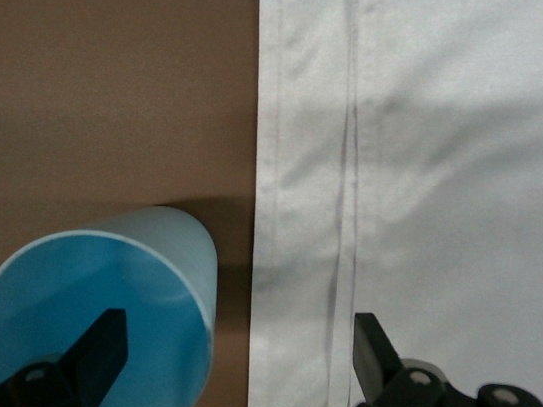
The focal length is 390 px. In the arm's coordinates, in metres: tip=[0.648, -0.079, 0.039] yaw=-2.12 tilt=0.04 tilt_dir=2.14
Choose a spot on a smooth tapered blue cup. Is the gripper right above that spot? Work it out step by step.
Smooth tapered blue cup: pixel (163, 299)
Spot straight below the gripper: (247, 289)
Offset right in the picture ≈ -0.046 m
Offset up in the picture ≈ -0.005 m
Picture right, in the arm's axes = (cos(yaw), sin(yaw)) = (cos(-2.12), sin(-2.12)) = (-0.522, -0.853)
Picture up, in the arm's axes = (-sin(yaw), cos(yaw)) = (0.853, -0.522)
Move = offset right * picture right + offset up * picture up = -0.046 * (-0.522, -0.853) + (-0.005) * (0.853, -0.522) = (0.020, 0.042) m
Target = tip + move = (0.648, -0.079) + (0.020, 0.042) = (0.668, -0.037) m
Length of the move = sqrt(0.020^2 + 0.042^2) = 0.047 m
Lined up (within 0.02 m)? 0.047 >= 0.02, so no
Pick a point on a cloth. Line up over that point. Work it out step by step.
Cloth: pixel (418, 203)
Spot straight below the gripper: (247, 289)
Offset right in the picture ≈ 0.088 m
Offset up in the picture ≈ 0.046 m
Picture right, in the arm's axes = (cos(yaw), sin(yaw)) = (cos(-2.12), sin(-2.12)) = (-0.522, -0.853)
Picture up, in the arm's axes = (-sin(yaw), cos(yaw)) = (0.853, -0.522)
Move = offset right * picture right + offset up * picture up = 0.088 * (-0.522, -0.853) + 0.046 * (0.853, -0.522) = (-0.007, -0.099) m
Target = tip + move = (0.648, -0.079) + (-0.007, -0.099) = (0.641, -0.178) m
Length of the move = sqrt((-0.007)^2 + (-0.099)^2) = 0.099 m
Already lined up (within 0.02 m)? 0.099 >= 0.02, so no
